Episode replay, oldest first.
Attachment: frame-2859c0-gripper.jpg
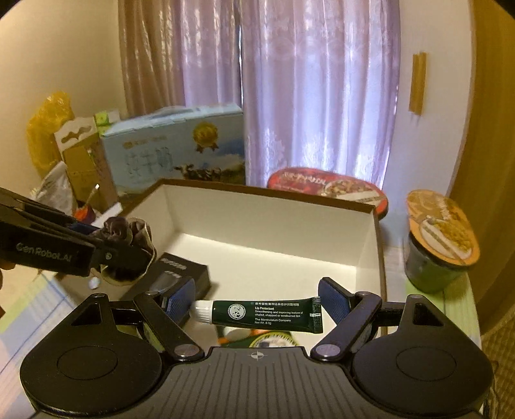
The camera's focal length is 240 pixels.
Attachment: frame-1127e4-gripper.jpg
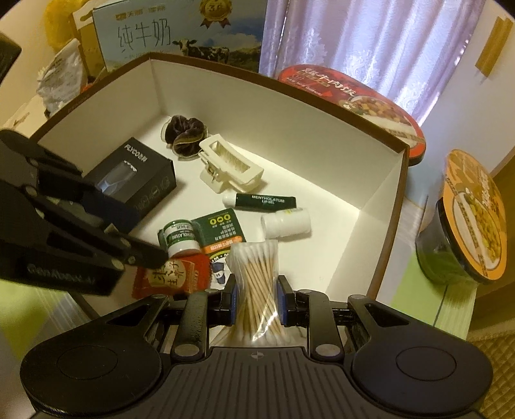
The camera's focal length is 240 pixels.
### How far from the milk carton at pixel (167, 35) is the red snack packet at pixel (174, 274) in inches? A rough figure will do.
around 13 inches

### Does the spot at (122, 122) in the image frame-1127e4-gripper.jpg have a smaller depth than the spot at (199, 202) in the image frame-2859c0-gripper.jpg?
yes

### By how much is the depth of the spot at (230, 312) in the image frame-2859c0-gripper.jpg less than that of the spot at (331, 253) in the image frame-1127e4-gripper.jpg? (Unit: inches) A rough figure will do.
5 inches

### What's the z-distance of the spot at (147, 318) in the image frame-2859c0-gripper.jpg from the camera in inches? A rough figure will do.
around 3 inches

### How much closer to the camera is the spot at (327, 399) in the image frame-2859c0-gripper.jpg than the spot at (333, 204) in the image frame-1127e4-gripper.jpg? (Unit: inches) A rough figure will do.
9 inches

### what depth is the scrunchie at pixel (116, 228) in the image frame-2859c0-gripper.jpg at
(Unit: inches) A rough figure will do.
around 6 inches

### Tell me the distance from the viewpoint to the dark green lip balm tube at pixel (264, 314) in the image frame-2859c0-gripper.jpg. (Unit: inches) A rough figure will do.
around 5 inches

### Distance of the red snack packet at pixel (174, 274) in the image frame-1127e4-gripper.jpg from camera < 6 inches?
no

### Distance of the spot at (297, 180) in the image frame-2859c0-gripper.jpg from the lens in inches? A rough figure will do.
around 16 inches

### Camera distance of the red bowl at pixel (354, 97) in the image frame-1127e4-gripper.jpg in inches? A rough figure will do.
around 10 inches

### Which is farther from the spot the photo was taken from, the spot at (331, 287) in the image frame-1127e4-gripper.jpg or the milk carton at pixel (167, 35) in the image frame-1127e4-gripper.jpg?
the milk carton at pixel (167, 35) in the image frame-1127e4-gripper.jpg

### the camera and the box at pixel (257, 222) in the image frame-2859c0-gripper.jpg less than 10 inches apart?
no

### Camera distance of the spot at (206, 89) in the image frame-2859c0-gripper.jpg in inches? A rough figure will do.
around 50 inches

